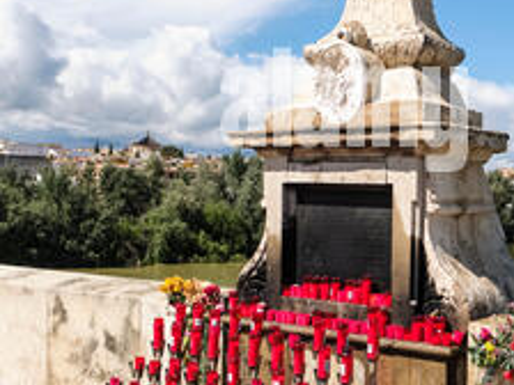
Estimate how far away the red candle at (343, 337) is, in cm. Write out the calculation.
Opposite edges: (343, 322), (340, 355)
Physical span ≈ 17.0 cm
Apparent span = √((343 - 340)² + (355 - 322)²) = 33 px
Focal length ≈ 800 px
Distance = focal length × physical span / apparent span = 800 × 17.0 / 33 = 412.1 cm
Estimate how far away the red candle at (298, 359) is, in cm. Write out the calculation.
Opposite edges: (298, 340), (299, 378)
Physical span ≈ 19.0 cm
Apparent span = √((299 - 298)² + (378 - 340)²) = 38 px
Distance = focal length × physical span / apparent span = 800 × 19.0 / 38 = 400.0 cm
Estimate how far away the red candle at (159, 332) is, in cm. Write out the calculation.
Opposite edges: (159, 316), (158, 351)
Physical span ≈ 21.0 cm
Apparent span = √((159 - 158)² + (351 - 316)²) = 35 px
Distance = focal length × physical span / apparent span = 800 × 21.0 / 35 = 480.0 cm
